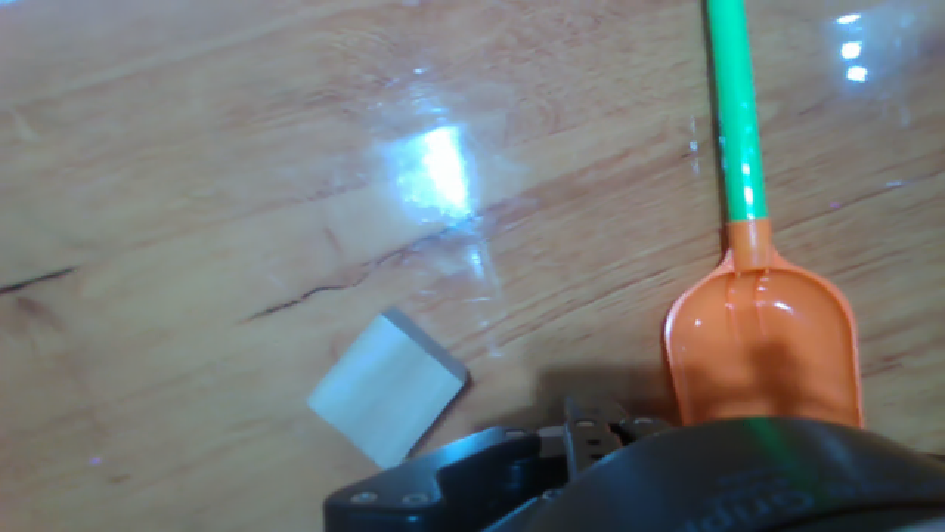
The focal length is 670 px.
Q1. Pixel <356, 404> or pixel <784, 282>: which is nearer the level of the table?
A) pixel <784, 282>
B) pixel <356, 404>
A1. A) pixel <784, 282>

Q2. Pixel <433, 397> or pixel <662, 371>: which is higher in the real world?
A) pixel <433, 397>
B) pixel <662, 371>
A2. A) pixel <433, 397>

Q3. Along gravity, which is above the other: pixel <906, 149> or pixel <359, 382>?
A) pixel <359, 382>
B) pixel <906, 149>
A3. A) pixel <359, 382>

